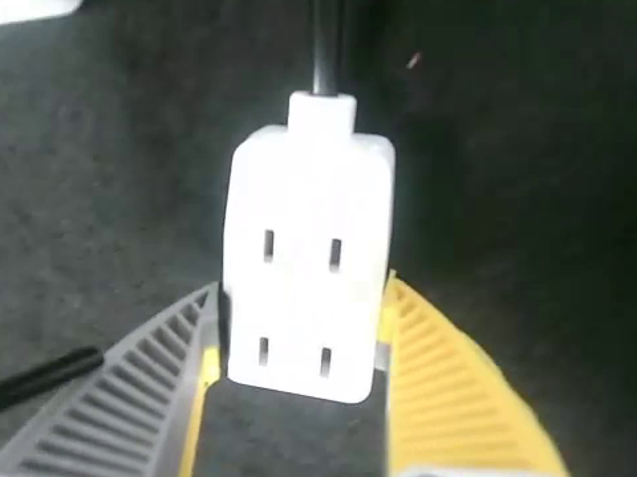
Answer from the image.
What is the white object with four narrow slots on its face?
An electrical outlet block
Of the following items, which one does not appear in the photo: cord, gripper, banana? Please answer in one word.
Banana
does pixel [635, 391] sit closer to the lens than pixel [332, 354] does
nope
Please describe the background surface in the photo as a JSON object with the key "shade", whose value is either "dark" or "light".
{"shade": "dark"}
Q: distance between the socket at [312, 237] and pixel [3, 305]? I need it in centimetres.
8.1
camera to pixel [3, 305] distance pls
I need it in centimetres.
13.8
From this vantage point, how far off is the socket at [312, 237]? I need it in centimetres.
10.8
